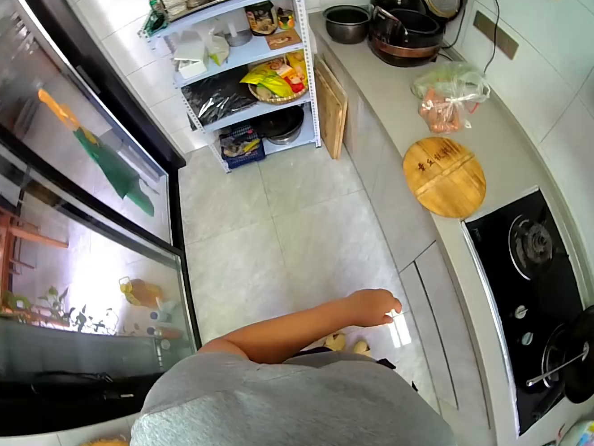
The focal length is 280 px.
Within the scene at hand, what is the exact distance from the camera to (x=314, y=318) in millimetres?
444

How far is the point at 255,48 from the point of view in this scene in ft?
3.648

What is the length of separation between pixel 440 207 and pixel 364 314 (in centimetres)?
49.7

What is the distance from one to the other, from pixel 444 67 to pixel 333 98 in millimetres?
653

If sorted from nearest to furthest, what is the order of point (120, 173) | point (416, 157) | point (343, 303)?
point (343, 303), point (416, 157), point (120, 173)

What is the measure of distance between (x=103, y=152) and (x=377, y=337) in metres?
1.771

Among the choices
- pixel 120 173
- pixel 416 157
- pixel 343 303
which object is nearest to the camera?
pixel 343 303

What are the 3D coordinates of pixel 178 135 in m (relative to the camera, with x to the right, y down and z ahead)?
(-0.836, -0.618, 1.746)

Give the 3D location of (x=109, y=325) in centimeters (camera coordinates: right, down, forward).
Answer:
(-103.2, 56.7, 118.4)

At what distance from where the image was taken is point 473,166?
79.6 cm

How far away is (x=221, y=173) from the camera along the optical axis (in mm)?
1894

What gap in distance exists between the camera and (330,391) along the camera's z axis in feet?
0.774

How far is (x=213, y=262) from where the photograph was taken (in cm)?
163.3

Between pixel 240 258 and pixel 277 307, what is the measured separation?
1.210 ft

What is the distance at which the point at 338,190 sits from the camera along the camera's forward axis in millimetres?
1675

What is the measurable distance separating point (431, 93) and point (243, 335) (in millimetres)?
1058

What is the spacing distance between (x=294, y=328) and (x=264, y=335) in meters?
0.051

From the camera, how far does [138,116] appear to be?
141.1 centimetres

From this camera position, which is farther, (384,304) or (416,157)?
(416,157)

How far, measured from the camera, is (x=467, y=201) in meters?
0.758

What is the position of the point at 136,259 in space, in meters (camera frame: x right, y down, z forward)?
(-1.097, 0.253, 1.639)

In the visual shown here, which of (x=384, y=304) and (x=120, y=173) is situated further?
(x=120, y=173)
